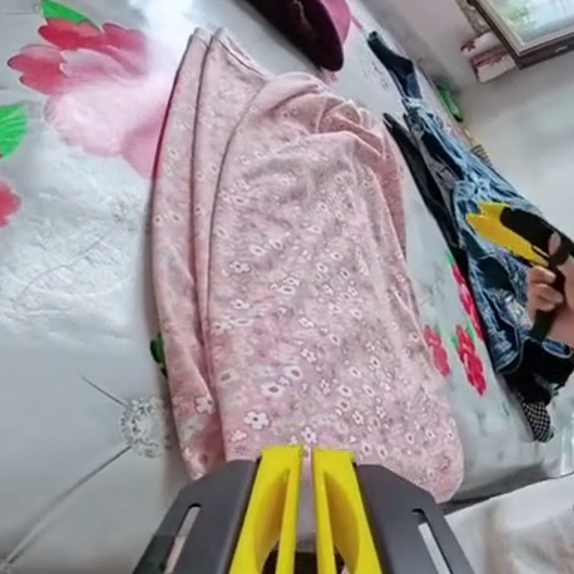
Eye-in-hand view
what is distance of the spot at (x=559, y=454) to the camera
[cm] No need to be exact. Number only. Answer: 111
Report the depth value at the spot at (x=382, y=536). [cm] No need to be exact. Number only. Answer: 8
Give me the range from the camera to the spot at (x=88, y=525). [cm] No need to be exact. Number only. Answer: 16
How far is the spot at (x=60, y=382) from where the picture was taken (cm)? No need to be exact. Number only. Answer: 19
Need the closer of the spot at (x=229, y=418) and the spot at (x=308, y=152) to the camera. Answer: spot at (x=229, y=418)
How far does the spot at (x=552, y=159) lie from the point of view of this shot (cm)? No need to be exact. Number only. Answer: 184
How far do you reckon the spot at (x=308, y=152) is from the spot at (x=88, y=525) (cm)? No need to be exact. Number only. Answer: 40
